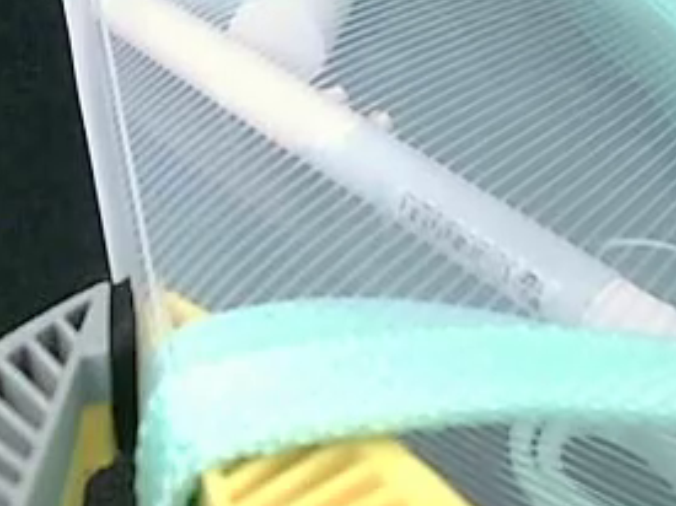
What distance is the spot at pixel (x=441, y=214) from the camera at? Roughly is fine. approximately 21 cm
I need to know which is nearer the camera, the spot at pixel (x=475, y=406) or the spot at pixel (x=603, y=300). the spot at pixel (x=475, y=406)
which is deeper the spot at pixel (x=374, y=67) or the spot at pixel (x=647, y=364) the spot at pixel (x=374, y=67)
What's the depth to the spot at pixel (x=374, y=467)? Roughly is fine. approximately 10 cm
I want to know how far the spot at pixel (x=586, y=138) is from the camera. Roughly is fine. approximately 23 cm
